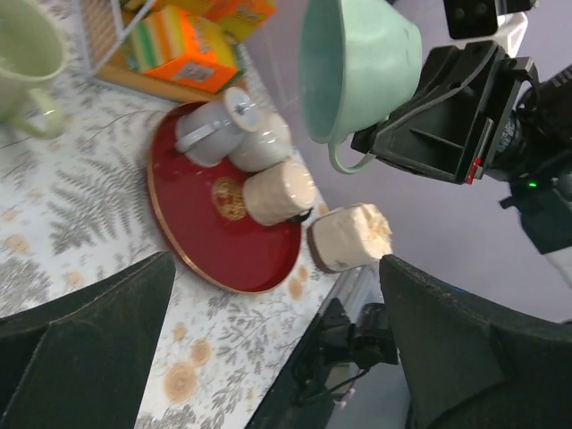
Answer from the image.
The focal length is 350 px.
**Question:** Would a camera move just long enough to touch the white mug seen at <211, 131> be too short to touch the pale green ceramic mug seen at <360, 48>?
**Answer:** no

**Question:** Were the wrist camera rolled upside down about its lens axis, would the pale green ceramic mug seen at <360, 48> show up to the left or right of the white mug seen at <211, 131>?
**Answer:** left

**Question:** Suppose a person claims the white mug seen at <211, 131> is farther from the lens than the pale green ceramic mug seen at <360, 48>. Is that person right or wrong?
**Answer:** right

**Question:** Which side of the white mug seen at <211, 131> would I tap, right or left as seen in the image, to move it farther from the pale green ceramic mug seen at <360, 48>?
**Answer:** right

